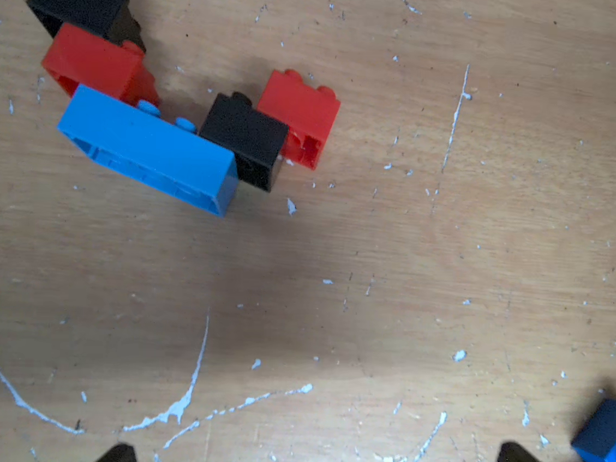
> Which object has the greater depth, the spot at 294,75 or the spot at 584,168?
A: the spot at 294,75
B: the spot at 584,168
B: the spot at 584,168
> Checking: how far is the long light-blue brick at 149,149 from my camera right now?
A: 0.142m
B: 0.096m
A: 0.142m
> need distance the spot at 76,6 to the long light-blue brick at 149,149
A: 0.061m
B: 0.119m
A: 0.061m
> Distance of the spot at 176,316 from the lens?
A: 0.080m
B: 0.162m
B: 0.162m
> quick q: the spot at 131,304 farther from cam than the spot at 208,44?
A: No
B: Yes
A: No
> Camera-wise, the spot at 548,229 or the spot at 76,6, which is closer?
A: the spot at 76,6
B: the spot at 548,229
A: the spot at 76,6
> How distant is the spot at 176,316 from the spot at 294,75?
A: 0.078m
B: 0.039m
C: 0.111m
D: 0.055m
C: 0.111m
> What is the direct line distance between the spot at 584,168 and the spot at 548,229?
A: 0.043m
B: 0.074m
A: 0.043m
